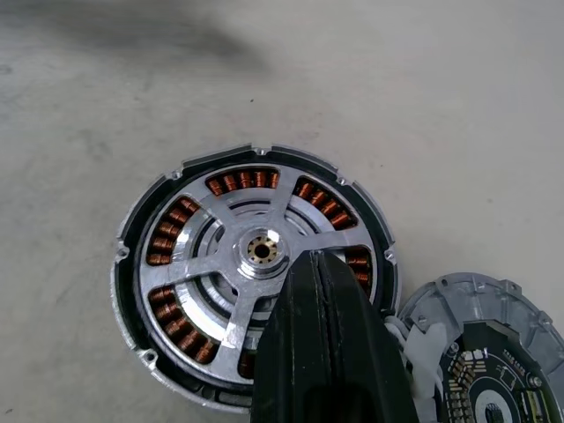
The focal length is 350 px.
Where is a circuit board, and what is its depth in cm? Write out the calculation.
Pixel: (494, 383)
Edge pixels: (442, 371), (541, 371)
Size in pixels = 541 - 442 = 99 px
True size ~ 3.0 cm
Distance = focal length * true size / size in pixels = 350 * 3.0 / 99 = 10.6 cm
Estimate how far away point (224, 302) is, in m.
0.102
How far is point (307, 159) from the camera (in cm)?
12.6
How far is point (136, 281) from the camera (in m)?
0.102
